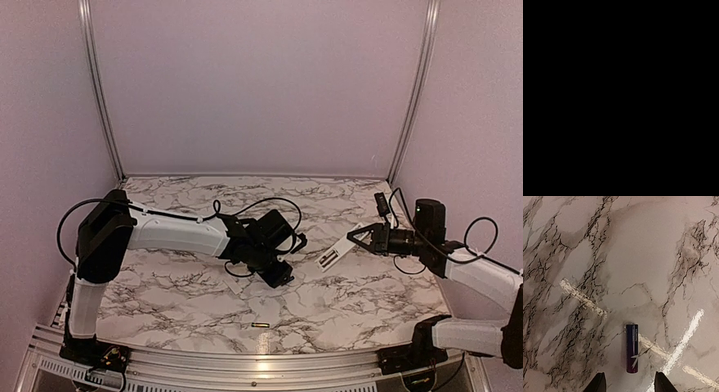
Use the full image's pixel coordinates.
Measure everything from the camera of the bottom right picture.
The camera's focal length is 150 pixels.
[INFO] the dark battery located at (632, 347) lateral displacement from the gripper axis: right: 2 mm
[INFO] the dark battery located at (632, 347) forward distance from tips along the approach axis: 34 mm
